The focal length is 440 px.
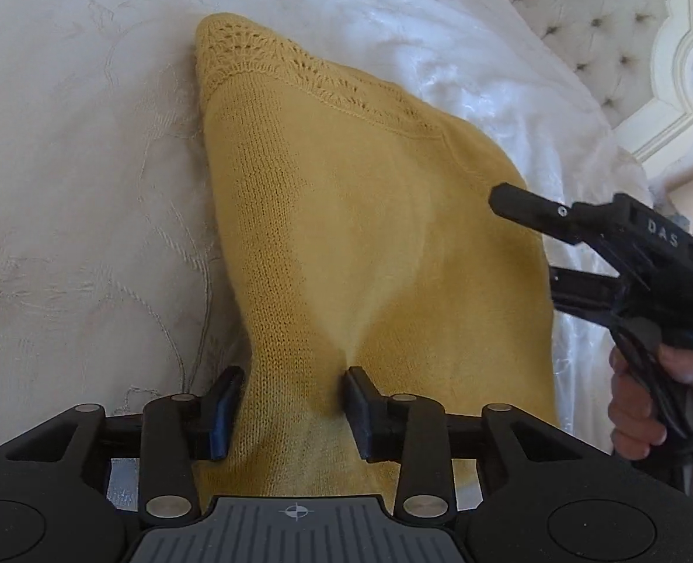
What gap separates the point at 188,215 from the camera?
15.7cm

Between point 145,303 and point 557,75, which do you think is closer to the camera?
point 145,303

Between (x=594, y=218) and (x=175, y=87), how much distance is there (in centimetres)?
21.4

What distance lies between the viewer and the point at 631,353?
210mm

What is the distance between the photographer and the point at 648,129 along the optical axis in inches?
50.64

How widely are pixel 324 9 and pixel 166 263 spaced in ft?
1.05

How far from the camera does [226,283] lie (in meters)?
0.16

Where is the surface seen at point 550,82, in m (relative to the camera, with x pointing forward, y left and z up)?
(0.877, -0.499, 0.466)

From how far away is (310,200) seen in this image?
16.0 cm

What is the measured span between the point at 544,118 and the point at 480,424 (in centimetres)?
79.4

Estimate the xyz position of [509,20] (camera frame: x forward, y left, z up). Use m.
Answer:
(0.961, -0.461, 0.692)

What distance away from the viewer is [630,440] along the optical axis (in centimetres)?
21.1

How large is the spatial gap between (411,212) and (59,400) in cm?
17.1

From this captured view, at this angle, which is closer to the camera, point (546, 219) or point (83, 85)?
point (83, 85)

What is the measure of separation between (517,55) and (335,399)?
3.054 ft

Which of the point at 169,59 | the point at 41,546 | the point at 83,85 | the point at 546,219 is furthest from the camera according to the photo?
the point at 546,219

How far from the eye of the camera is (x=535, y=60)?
35.42 inches

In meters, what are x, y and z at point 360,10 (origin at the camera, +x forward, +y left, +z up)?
(0.407, -0.023, 0.293)

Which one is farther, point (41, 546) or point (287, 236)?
point (287, 236)

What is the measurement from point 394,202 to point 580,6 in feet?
4.94

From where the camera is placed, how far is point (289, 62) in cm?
19.0

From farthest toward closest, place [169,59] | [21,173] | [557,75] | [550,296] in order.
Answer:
[557,75]
[550,296]
[169,59]
[21,173]

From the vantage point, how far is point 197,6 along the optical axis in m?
0.22
